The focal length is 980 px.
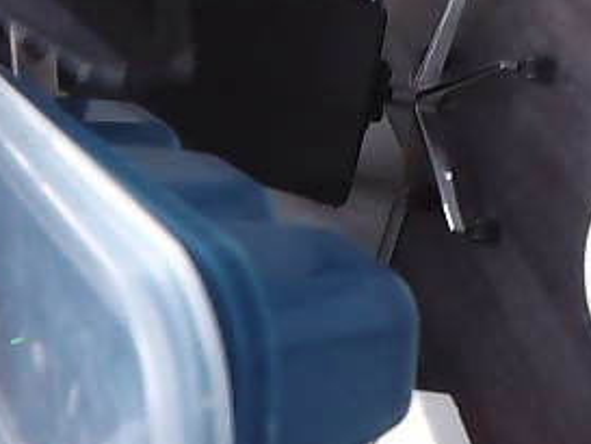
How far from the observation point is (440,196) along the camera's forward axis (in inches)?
101.22

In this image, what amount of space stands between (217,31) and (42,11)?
1.938 metres

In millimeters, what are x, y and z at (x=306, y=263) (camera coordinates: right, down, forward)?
(1, 5, 118)

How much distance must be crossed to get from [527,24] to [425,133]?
0.390 metres

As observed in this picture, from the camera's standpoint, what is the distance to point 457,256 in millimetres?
2522

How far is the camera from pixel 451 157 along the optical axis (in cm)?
261.9

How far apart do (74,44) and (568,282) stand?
1897 millimetres

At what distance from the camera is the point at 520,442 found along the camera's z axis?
6.865 ft

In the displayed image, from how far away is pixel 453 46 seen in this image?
2682mm

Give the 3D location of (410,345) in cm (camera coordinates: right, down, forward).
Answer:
(1.4, 1.5, 12.5)

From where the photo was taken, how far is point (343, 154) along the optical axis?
2.307 m

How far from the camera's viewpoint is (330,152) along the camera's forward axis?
7.499ft

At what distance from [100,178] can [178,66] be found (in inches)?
2.03

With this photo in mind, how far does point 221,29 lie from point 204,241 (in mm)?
2011

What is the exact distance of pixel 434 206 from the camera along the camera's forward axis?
2.700 metres

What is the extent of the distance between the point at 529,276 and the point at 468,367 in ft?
1.147

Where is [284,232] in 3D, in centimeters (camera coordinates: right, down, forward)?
(-0.1, 0.1, 12.5)

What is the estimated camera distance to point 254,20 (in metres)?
2.098
